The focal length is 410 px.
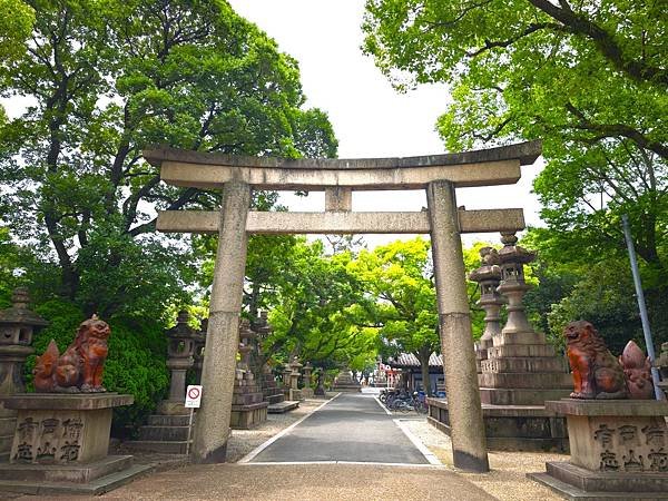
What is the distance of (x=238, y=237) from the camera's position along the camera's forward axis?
903 centimetres

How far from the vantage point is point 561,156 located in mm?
13625

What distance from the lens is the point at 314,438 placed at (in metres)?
12.3

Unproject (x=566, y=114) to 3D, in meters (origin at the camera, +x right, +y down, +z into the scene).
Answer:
(6.86, -4.03, 12.10)

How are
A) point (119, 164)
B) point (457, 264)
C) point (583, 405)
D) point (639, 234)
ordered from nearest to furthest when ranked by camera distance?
1. point (583, 405)
2. point (457, 264)
3. point (119, 164)
4. point (639, 234)

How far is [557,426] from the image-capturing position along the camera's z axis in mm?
10281

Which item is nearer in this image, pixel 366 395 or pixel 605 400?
pixel 605 400

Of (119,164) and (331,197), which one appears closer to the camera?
(331,197)

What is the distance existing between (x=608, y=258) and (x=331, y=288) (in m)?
12.7

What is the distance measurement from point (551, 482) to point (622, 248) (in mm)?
12374

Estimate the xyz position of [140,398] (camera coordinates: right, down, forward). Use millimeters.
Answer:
(-4362, 3331, 9242)

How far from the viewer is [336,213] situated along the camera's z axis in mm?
9117

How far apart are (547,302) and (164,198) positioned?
78.7ft

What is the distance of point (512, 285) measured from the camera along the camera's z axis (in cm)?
1318

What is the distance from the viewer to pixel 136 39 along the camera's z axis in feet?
37.6

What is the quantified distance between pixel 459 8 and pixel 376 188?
4.07m

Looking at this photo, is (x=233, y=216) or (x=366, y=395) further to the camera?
(x=366, y=395)

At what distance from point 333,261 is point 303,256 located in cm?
226

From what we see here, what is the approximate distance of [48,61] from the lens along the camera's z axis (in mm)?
10820

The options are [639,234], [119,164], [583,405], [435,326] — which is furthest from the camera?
[435,326]

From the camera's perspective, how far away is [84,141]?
11.0 meters

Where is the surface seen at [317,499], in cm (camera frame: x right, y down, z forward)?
(-23, 348, 573)

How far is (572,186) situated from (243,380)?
14379mm
